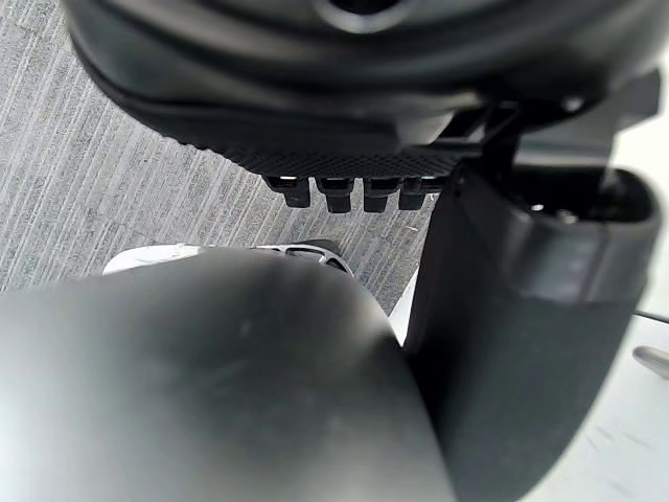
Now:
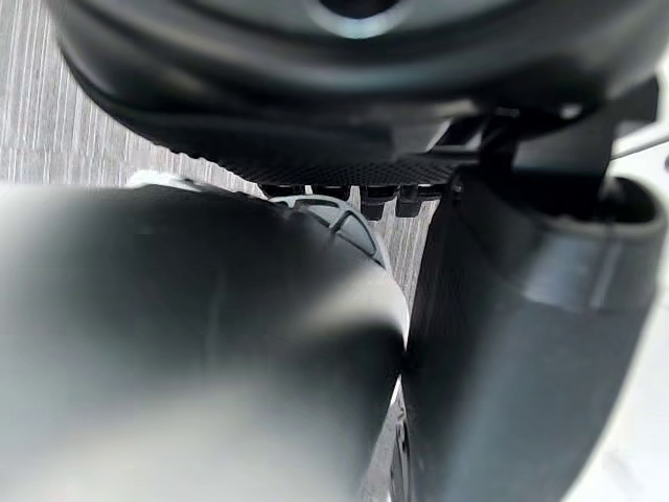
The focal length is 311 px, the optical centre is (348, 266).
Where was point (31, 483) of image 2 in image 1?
out of view
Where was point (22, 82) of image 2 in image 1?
out of view
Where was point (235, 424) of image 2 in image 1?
out of view
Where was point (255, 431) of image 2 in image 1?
out of view
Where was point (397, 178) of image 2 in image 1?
on the gripper
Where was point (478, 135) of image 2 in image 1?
on the gripper
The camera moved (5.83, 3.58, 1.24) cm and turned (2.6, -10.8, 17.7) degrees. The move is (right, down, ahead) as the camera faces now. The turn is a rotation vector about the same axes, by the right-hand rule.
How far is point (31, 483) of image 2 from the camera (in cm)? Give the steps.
In image 1: out of view, so can't triangulate
Depth ≈ 4.1 cm
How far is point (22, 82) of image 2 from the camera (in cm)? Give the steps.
In image 1: out of view, so can't triangulate
Depth ≈ 63.2 cm
